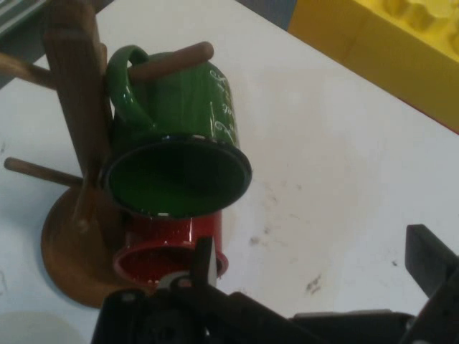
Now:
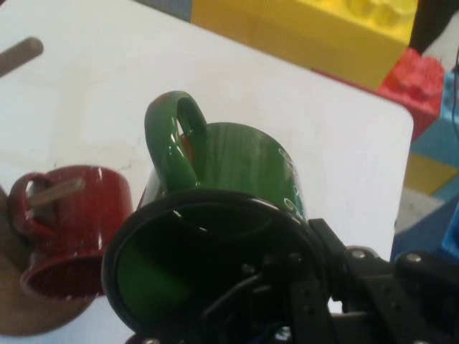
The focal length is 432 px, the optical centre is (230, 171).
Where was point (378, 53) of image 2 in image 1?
out of view
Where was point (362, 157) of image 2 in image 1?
[448, 206]
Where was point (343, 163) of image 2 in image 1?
[428, 208]
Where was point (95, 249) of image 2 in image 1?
[188, 241]
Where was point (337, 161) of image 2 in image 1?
[421, 205]
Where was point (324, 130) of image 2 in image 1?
[413, 170]
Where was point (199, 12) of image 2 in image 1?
[298, 29]
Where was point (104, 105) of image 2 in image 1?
hidden
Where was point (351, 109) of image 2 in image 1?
[445, 154]
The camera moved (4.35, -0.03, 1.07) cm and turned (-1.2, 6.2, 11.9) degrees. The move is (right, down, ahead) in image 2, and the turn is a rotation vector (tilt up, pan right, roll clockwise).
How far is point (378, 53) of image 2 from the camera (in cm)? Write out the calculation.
Same point in image 1: out of view, so can't triangulate
Depth ≈ 91.5 cm
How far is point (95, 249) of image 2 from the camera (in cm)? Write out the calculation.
Same point in image 1: (188, 241)
Lens distortion: small
Without the rotation = (188, 241) rotated by (1.2, -6.2, -11.9) degrees = (155, 245)
Shift in x = 155 - 95 = 60 px
Pixels from centre = 155 - 230 = -75 px
Depth = (focal length · move right - pixels from centre · move ahead) / shift = (432 · 4.35 - (-75) · 1.07) / 60 = (1879.2 - (-80.25)) / 60 = 1959.45 / 60 = 32.7 cm
